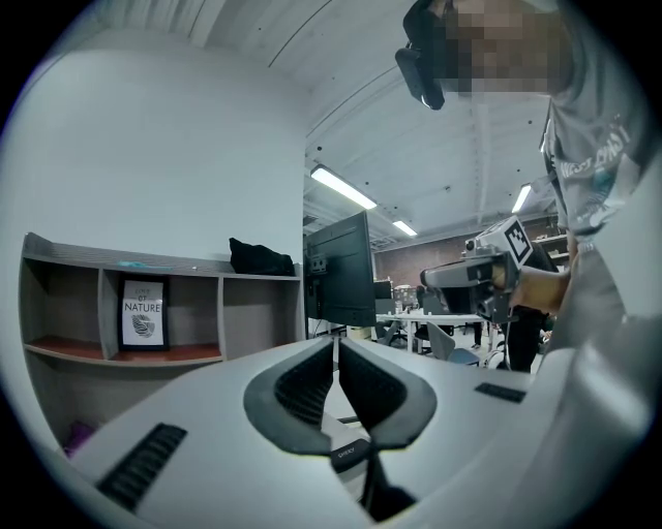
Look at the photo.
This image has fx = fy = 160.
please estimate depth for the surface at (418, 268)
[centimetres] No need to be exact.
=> 425
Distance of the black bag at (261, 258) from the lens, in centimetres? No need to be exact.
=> 48
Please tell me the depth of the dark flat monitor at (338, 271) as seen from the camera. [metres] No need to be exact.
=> 1.04
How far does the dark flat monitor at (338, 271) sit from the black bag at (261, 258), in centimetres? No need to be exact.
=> 63
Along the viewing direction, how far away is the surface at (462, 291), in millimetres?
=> 200
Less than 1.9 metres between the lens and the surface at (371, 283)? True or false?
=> true
